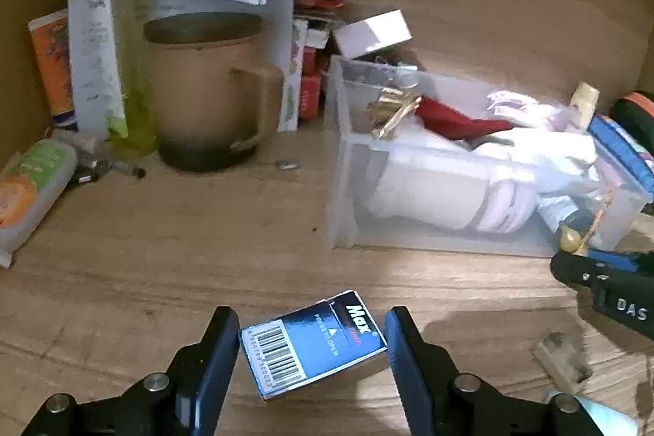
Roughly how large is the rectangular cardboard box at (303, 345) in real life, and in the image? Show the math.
Physical span ≈ 4.6 cm
Edge pixels: (248, 367), (373, 319)
Span in the image = sqrt((373 - 248)^2 + (367 - 319)^2) = 134 px
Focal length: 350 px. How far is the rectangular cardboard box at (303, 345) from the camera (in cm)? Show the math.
Depth = focal length * physical span / span in the image = 350 * 4.6 / 134 = 12.0 cm
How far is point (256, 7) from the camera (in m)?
0.24
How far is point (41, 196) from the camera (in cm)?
19.6
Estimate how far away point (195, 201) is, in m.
0.24
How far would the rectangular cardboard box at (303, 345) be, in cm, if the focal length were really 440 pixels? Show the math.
Depth = focal length * physical span / span in the image = 440 * 4.6 / 134 = 15.1 cm
